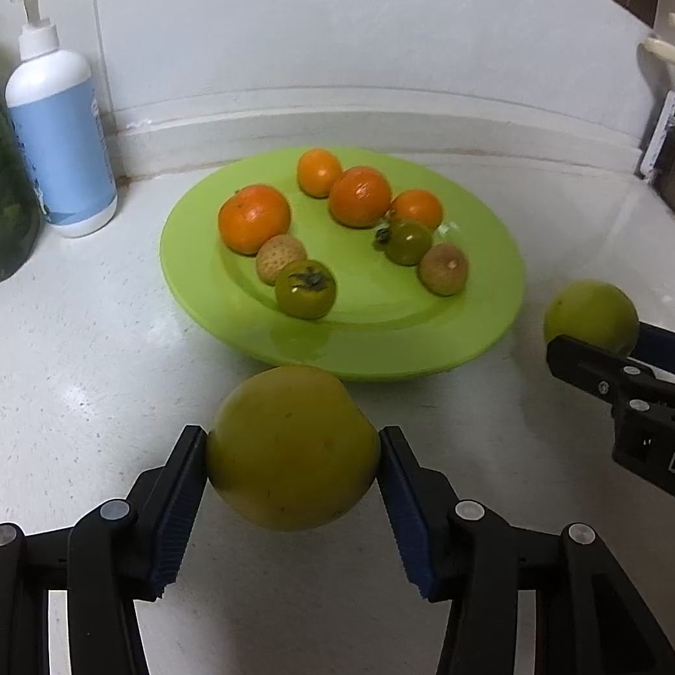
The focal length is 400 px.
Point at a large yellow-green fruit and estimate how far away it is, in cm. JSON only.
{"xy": [290, 477], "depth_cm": 9.4}
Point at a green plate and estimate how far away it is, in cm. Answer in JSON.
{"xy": [193, 283], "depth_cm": 19.8}
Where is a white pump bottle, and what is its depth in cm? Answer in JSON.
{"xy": [60, 121], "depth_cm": 18.7}
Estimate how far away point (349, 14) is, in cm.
24.9
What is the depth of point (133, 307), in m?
0.212
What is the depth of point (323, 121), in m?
0.312
